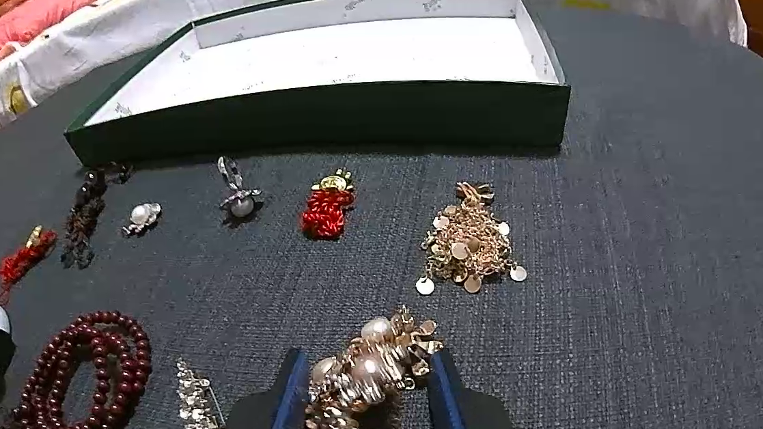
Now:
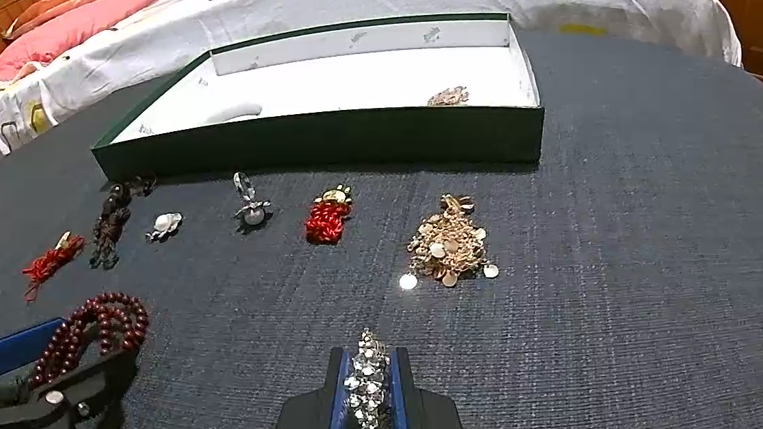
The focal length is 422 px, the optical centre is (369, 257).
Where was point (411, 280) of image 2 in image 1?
[428, 285]
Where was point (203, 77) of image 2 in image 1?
[184, 51]
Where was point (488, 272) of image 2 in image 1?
[515, 275]
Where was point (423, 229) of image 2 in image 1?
[438, 222]
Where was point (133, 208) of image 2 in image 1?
[108, 197]
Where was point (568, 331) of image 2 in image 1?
[606, 346]
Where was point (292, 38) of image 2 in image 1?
[281, 7]
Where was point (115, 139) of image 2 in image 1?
[89, 120]
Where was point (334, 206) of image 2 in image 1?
[334, 195]
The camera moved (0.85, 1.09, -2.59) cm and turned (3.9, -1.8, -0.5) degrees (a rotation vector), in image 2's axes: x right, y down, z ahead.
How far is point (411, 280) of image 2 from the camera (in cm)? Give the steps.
Match in image 1: (428, 285)
Lens distortion: small
Corrected for the turn = (428, 285) rotated by (-3.9, 1.8, 0.5) degrees = (442, 315)
Shift in y = 315 − 280 = 35 px
Pixels from centre = 315 − 257 = 58 px
Depth = (focal length × move down − pixels from centre × move ahead) / shift = (422 × 1.09 − 58 × (-2.59)) / 35 = (459.98 − (-150.22)) / 35 = 610.2 / 35 = 17.4 cm
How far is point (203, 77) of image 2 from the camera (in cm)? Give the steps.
Match in image 1: (184, 51)
Lens distortion: too large to triangulate
Depth by eye ≈ 41.3 cm
